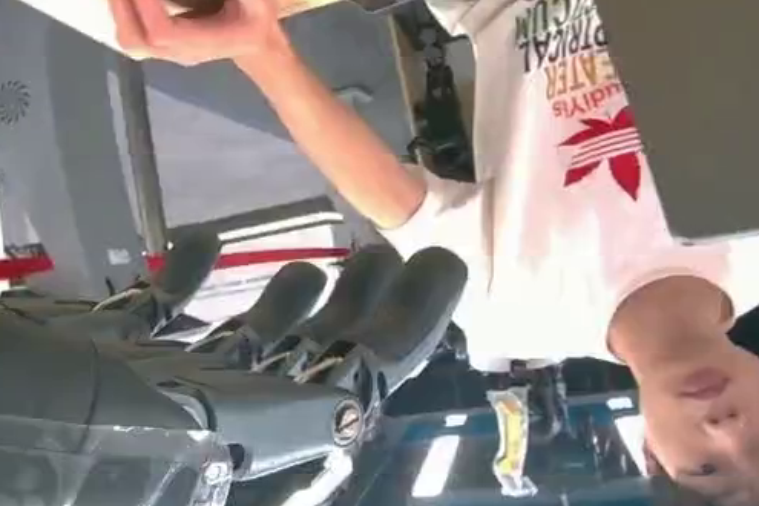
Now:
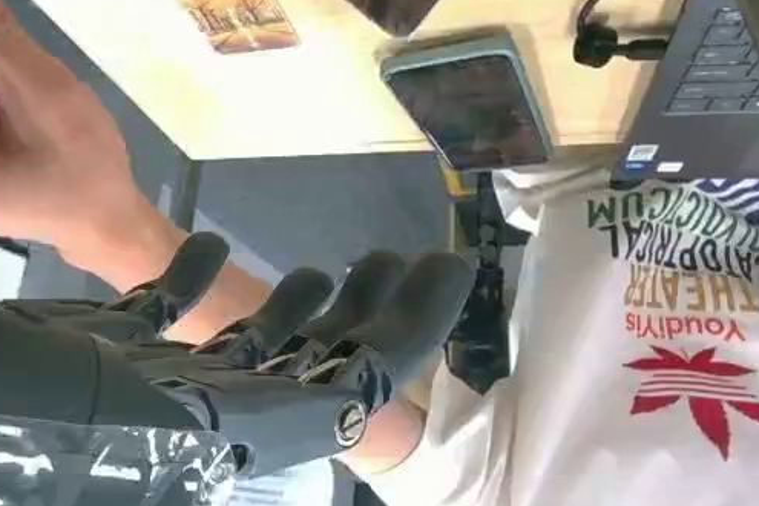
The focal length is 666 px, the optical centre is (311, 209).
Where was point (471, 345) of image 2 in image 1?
[436, 147]
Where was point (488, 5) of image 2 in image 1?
out of view
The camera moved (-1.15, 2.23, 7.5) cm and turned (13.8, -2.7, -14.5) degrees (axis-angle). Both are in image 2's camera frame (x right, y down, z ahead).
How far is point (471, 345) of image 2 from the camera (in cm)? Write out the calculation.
In image 1: (436, 147)
Lens distortion: small
Without the rotation = (436, 147) rotated by (-13.8, 2.7, 14.5) degrees = (462, 345)
Shift in x = 462 - 471 = -9 px, too small to triangulate
Estimated depth ≈ 178.2 cm
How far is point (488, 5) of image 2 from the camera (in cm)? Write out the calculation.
In image 1: out of view, so can't triangulate
Estimated depth ≈ 36.0 cm
